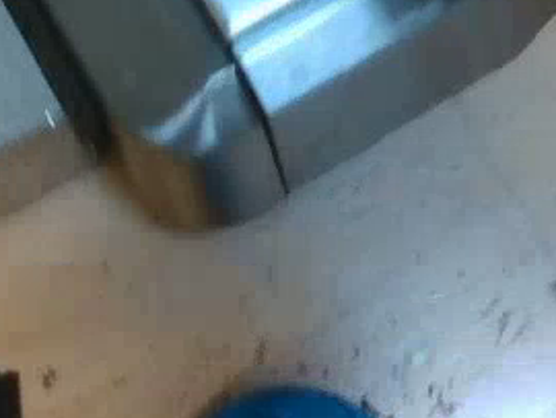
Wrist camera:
If I'm looking through this camera, how far away is the surface at (36, 270)? No need to be exact. around 27 centimeters
At what distance from the camera does the surface at (118, 169) appear? No need to be exact. around 27 centimeters
What's the depth to the surface at (244, 23)? No need to be exact. around 22 centimeters
How far off is the surface at (38, 114) from the surface at (54, 215)? No need to be exact. around 5 centimeters
camera to the surface at (227, 112) distance pls
No need to be exact. around 22 centimeters
i need the depth for the surface at (54, 215)
No need to be exact. around 27 centimeters
distance camera the surface at (38, 114)
No need to be exact. around 22 centimeters
